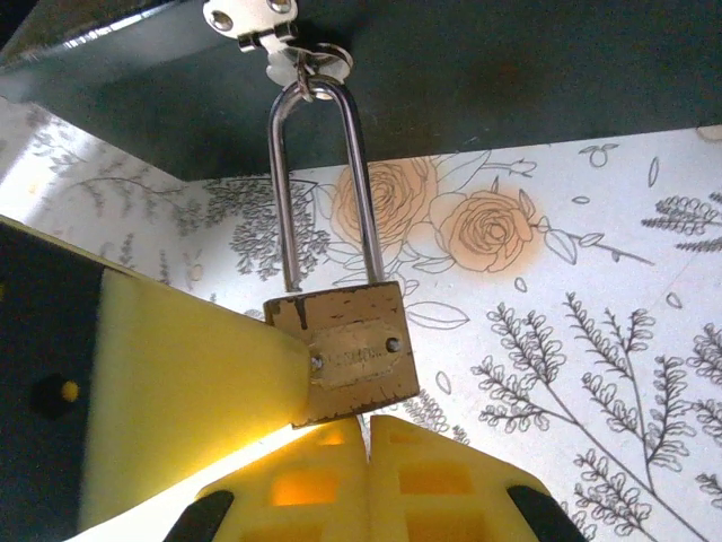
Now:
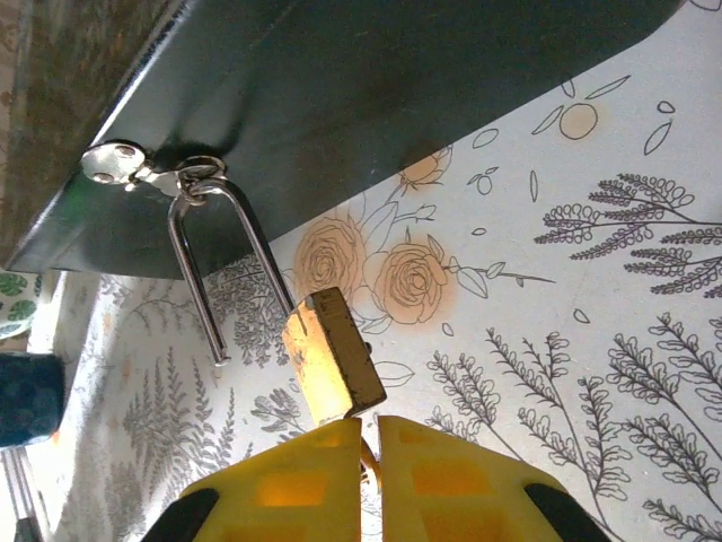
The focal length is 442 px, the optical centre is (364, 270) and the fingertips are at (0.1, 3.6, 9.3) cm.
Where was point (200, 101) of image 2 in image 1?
out of view
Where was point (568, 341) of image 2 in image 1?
[654, 320]
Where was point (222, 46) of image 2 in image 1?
out of view
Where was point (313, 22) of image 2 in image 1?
out of view
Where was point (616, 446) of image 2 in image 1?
[681, 422]
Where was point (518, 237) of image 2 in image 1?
[624, 215]
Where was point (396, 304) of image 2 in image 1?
[464, 248]
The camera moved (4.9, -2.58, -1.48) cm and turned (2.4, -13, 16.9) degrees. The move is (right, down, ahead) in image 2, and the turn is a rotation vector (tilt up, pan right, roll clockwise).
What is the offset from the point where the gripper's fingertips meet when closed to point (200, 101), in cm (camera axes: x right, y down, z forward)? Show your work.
In image 1: out of view, so can't triangulate
Estimated depth ~ 9.8 cm
Right of the camera = (x - centre x) * depth / focal length = (200 - 364) * 9.8 / 442 = -3.6 cm
Down from the camera = (y - centre y) * depth / focal length = (101 - 270) * 9.8 / 442 = -3.7 cm
From the fingertips = (right, down, depth) - fingertips = (-3.6, -3.7, 9.8) - (0.1, 3.6, 9.3) = (-3.7, -7.3, 0.5) cm
Is that point where the fingertips would close? no
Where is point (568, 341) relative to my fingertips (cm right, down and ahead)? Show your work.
In image 1: (654, 320)
Lens distortion: small
Without the rotation = (654, 320) rotated by (-2.4, 13, -16.9) degrees = (831, 229)
Parallax in x = 831 - 568 = 263 px
Pixels from centre = 831 - 364 = 467 px
Depth = (focal length * move right - pixels from centre * move ahead) / parallax = (442 * 4.9 - 467 * (-1.48)) / 263 = (2165.8 - (-691.16)) / 263 = 2856.96 / 263 = 10.9 cm
Right of the camera = (x - centre x) * depth / focal length = (568 - 364) * 10.9 / 442 = 5.0 cm
Down from the camera = (y - centre y) * depth / focal length = (341 - 270) * 10.9 / 442 = 1.8 cm
From the fingertips = (right, down, depth) - fingertips = (5.0, 1.8, 10.9) - (0.1, 3.6, 9.3) = (4.9, -1.8, 1.6) cm
Is that point where the fingertips would close? no
